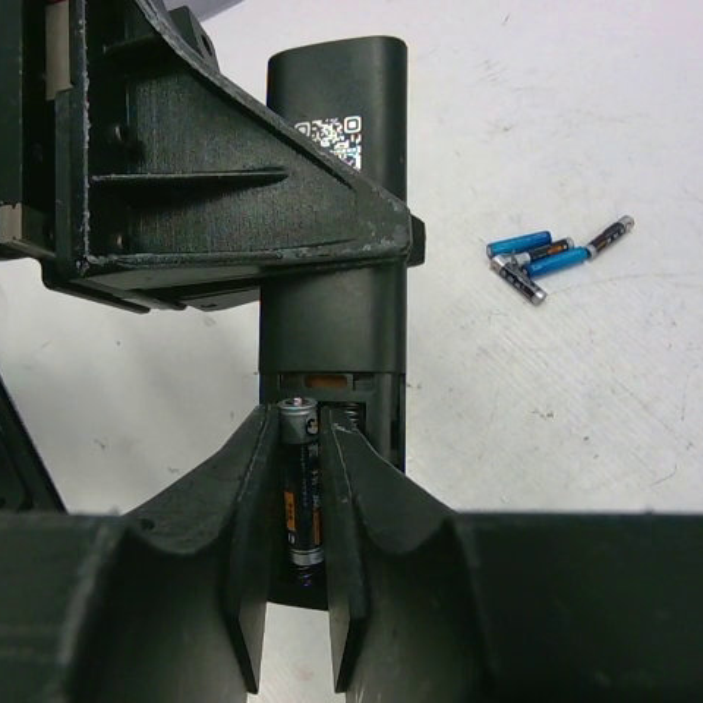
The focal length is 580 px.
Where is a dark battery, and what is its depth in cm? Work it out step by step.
Location: (298, 410)
Endpoints: (296, 399), (308, 568)
Span in the image = √((308 − 296)² + (568 − 399)²) = 169 px
Actual span ≈ 4.2 cm
Distance from the camera = focal length × actual span ÷ span in the image = 580 × 4.2 ÷ 169 = 14.4 cm
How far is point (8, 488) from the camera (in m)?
0.350
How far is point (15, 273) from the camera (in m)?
0.435
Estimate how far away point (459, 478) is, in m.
0.333
